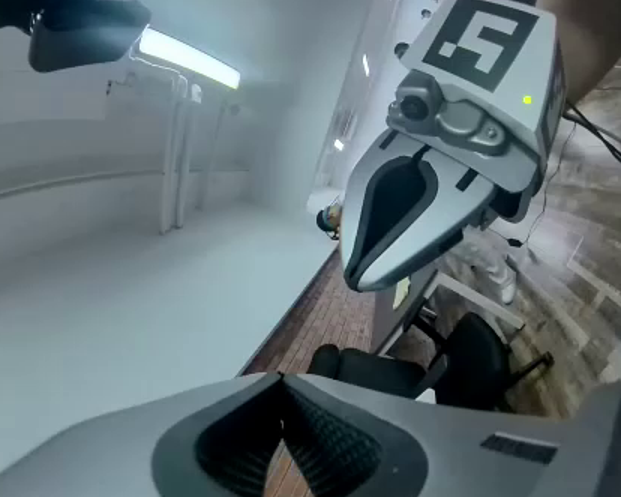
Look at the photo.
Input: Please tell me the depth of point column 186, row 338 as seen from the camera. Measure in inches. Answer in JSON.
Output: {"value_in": 38}
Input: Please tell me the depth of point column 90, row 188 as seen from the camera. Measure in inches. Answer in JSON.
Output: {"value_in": 47}
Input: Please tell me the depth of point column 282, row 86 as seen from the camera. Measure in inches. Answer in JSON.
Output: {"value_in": 103}
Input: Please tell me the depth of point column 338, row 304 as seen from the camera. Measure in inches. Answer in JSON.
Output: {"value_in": 78}
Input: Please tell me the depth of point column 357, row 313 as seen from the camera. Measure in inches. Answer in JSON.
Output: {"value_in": 77}
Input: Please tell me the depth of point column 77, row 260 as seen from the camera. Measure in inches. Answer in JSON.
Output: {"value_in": 41}
